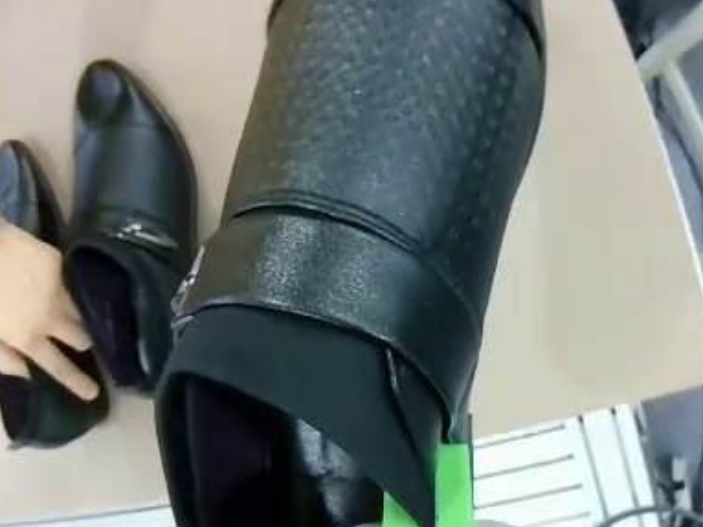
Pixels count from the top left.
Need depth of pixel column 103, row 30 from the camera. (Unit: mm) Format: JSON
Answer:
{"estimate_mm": 537}
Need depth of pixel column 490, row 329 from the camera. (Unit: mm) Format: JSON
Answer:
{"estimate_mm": 446}
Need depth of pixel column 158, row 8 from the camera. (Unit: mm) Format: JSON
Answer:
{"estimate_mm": 515}
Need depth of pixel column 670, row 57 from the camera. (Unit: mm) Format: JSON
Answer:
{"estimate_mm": 983}
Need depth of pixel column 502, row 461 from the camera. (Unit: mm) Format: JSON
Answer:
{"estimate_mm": 589}
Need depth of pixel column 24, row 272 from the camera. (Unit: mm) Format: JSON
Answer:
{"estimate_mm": 466}
